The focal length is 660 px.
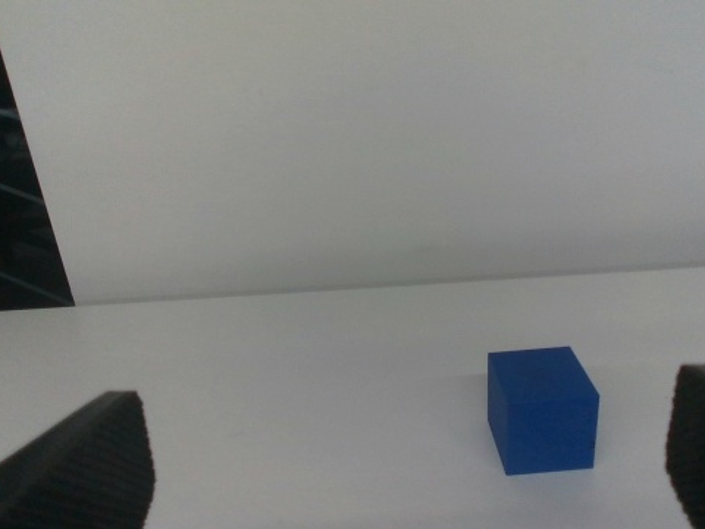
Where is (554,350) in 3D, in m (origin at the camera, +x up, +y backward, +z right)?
(-0.051, -0.391, 0.120)

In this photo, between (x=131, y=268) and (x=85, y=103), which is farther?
(x=131, y=268)

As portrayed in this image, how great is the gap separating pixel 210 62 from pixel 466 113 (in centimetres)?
21.9

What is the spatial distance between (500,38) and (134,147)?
32.5 centimetres

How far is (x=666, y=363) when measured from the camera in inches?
17.88

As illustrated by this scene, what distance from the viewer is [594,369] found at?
0.457 metres

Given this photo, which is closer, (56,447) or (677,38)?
(56,447)

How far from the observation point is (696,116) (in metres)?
0.574

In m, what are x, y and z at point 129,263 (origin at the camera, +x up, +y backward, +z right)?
(0.001, -0.636, -0.207)

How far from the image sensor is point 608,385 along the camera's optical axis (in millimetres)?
438

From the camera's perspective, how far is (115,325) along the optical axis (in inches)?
22.59

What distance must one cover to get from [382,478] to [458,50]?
354 mm

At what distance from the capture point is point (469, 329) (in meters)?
0.518

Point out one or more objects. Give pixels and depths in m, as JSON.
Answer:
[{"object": "blue cube", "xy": [542, 409], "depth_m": 0.350}]

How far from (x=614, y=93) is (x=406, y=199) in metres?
0.202

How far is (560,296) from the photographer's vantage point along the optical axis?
55.7cm

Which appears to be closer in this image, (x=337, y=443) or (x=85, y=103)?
(x=337, y=443)

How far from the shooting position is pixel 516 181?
60.0 centimetres
